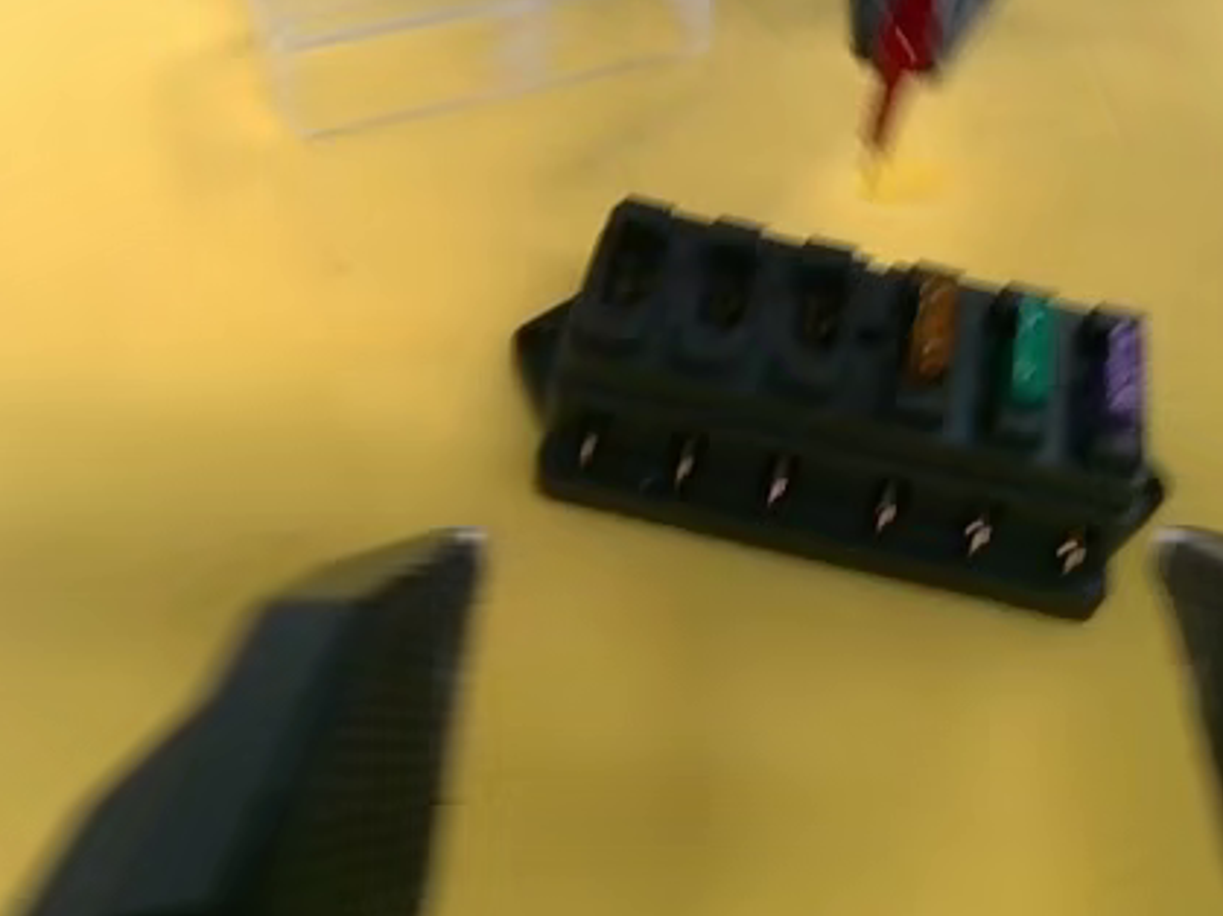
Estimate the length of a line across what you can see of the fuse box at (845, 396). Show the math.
Actual size ≈ 4.7 cm
Edge pixels: (808, 559), (876, 266)
Apparent size = √((876 - 808)² + (559 - 266)²) = 301 px
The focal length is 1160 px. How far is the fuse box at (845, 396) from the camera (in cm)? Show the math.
Distance from the camera = focal length × actual size / apparent size = 1160 × 4.7 / 301 = 18.1 cm
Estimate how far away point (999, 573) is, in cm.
18.1
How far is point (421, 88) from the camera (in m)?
0.222
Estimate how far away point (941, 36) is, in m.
0.119
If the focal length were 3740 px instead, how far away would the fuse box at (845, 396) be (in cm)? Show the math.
Distance from the camera = focal length × actual size / apparent size = 3740 × 4.7 / 301 = 58.4 cm
